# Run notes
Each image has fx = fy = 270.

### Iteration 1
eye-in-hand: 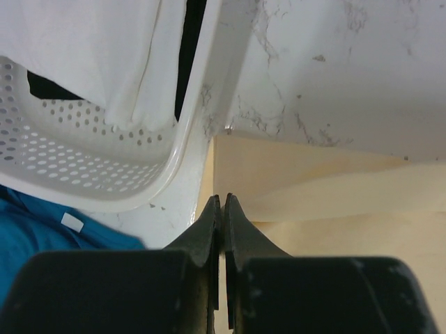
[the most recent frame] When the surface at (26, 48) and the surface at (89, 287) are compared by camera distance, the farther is the surface at (26, 48).
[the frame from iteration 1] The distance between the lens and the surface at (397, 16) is 23.3cm.

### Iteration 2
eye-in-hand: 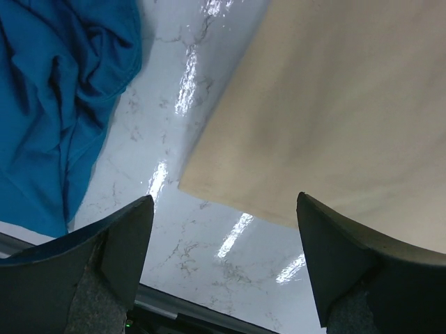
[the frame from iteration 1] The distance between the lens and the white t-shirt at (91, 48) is 22.7cm.
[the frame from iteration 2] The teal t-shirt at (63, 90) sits 13.5cm from the camera.

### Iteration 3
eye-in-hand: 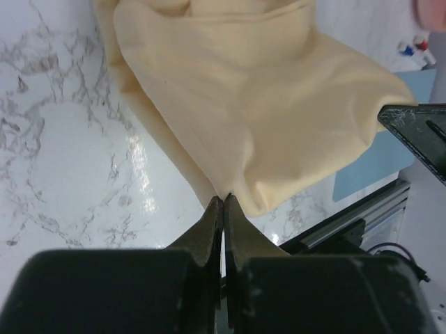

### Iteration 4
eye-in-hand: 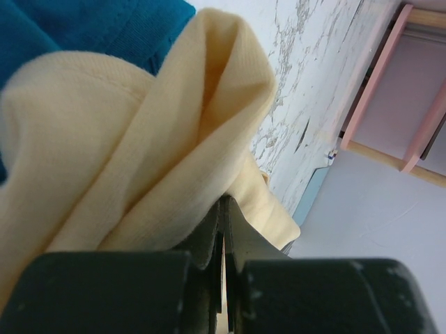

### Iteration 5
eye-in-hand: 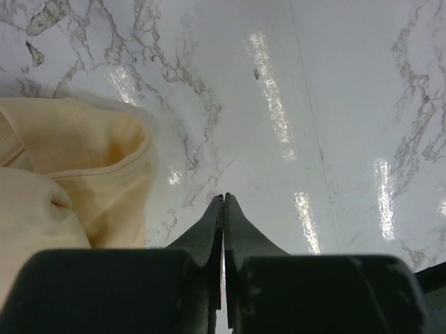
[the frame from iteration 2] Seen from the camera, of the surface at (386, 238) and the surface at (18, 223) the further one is the surface at (18, 223).

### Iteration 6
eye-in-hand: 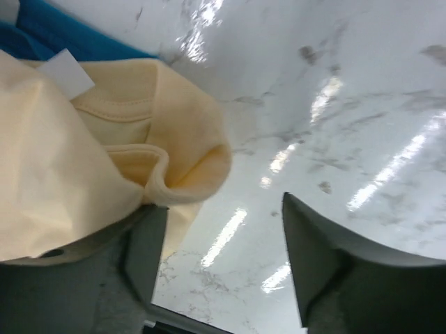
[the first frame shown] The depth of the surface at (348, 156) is 26.5cm.
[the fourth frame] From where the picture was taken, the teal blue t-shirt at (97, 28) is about 7.5cm away.
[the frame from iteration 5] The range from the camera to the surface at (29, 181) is 11.3cm.
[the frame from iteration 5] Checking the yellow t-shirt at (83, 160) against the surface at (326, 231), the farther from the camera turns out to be the surface at (326, 231).
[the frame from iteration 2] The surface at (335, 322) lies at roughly 9.8cm from the camera.
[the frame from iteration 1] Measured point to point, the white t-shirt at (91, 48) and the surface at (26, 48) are 6.9cm apart.
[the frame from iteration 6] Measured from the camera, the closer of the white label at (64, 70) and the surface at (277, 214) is the white label at (64, 70).
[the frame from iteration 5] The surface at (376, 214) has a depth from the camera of 22.0cm.
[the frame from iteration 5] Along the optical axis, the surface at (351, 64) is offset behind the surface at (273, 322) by 13.1cm.
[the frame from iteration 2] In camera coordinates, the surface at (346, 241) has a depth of 8.8cm.
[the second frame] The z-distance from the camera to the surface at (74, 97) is 13.9cm.
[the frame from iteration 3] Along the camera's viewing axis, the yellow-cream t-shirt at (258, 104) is 24.3cm out.
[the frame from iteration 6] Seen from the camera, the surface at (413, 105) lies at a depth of 14.5cm.
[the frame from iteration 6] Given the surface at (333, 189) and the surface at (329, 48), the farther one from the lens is the surface at (333, 189).
